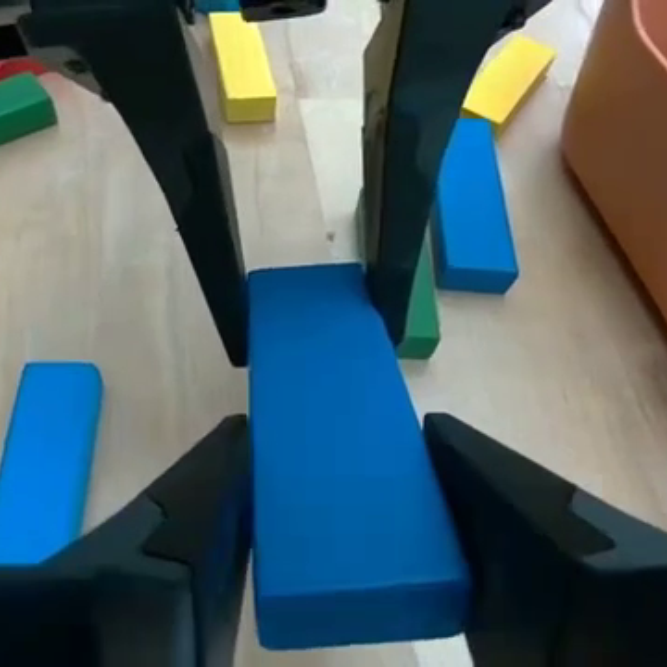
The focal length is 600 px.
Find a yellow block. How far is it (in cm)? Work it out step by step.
Location: (245, 75)
Edge pixels: (218, 70), (268, 63)
Size in pixels = √((268 - 218)² + (70 - 63)²) = 50 px
Actual size ≈ 2.5 cm
Distance from the camera = focal length × actual size / size in pixels = 600 × 2.5 / 50 = 30.0 cm
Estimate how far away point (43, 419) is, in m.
0.189
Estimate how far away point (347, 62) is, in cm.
32.1
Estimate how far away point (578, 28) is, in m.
0.351
